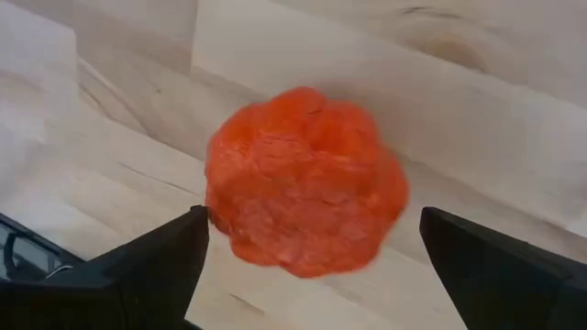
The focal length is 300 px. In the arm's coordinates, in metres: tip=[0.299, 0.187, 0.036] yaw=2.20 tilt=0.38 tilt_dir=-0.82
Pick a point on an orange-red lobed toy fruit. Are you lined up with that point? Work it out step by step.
Orange-red lobed toy fruit: at (307, 192)
Where the gripper would land: (318, 218)
Offset right in the picture ≈ -0.002 m
Offset up in the picture ≈ 0.014 m
Picture right, in the arm's axes = (cos(yaw), sin(yaw)) = (cos(2.20), sin(2.20)) = (-0.589, 0.808)
Picture up, in the arm's axes = (-sin(yaw), cos(yaw)) = (-0.808, -0.589)
Move = offset right * picture right + offset up * picture up = -0.002 * (-0.589, 0.808) + 0.014 * (-0.808, -0.589) = (-0.010, -0.010) m
Goal = tip + move = (0.299, 0.187) + (-0.010, -0.010) = (0.289, 0.177) m
Distance to move = sqrt((-0.010)^2 + (-0.010)^2) = 0.014 m
Lined up (within 0.02 m)? 0.014 < 0.02, so yes
